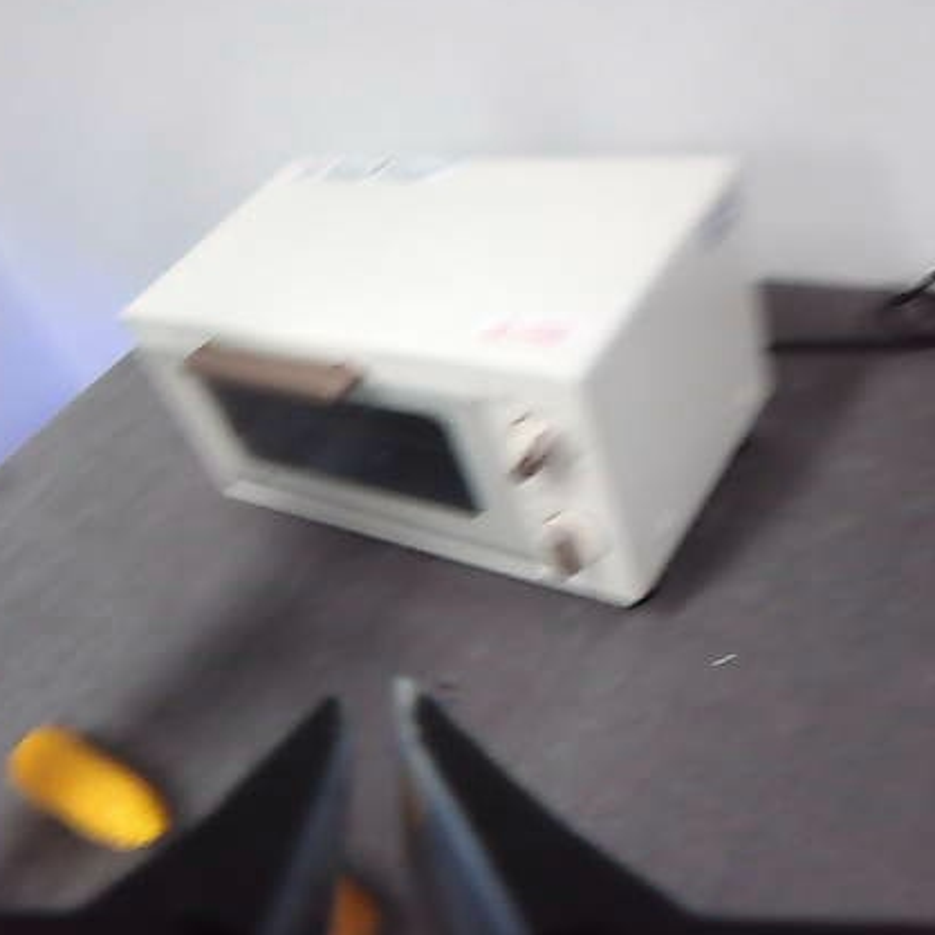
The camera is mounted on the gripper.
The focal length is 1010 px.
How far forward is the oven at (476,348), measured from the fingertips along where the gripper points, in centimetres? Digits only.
41

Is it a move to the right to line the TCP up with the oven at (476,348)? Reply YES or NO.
YES

